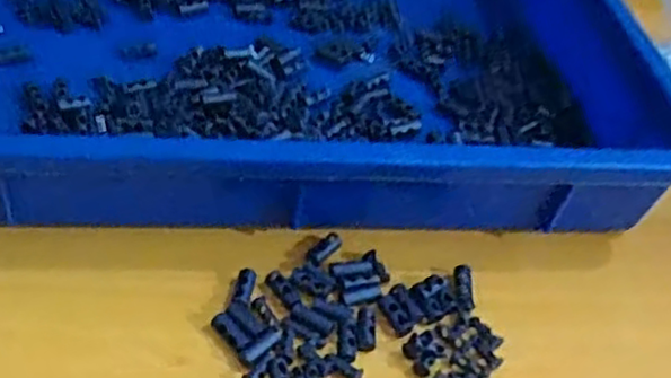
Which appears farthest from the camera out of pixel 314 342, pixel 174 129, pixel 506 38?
pixel 506 38

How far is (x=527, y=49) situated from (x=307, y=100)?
144mm

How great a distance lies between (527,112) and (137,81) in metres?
0.209

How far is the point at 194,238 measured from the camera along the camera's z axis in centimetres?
35.0

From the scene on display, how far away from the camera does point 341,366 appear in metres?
0.309

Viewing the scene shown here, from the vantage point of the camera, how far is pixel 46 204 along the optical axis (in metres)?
0.313

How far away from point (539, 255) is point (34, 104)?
25.6cm

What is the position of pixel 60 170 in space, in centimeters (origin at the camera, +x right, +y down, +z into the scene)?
(-11.3, -0.8, 30.6)

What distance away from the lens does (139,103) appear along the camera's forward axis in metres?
0.387

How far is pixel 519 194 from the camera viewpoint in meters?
0.352

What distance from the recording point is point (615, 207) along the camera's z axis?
369 millimetres

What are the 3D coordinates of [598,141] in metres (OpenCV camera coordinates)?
(0.134, -0.024, 0.421)

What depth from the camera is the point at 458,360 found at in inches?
12.69

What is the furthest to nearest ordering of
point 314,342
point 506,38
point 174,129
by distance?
point 506,38 → point 174,129 → point 314,342

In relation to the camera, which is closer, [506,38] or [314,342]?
[314,342]

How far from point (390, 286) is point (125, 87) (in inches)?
6.77

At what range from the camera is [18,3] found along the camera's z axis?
1.435ft

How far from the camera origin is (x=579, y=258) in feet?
1.246

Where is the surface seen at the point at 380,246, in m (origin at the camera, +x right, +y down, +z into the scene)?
(0.020, 0.027, 0.358)

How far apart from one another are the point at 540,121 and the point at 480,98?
3.4cm

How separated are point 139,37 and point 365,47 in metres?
0.131

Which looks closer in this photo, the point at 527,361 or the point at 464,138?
the point at 527,361

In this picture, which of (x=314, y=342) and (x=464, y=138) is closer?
(x=314, y=342)
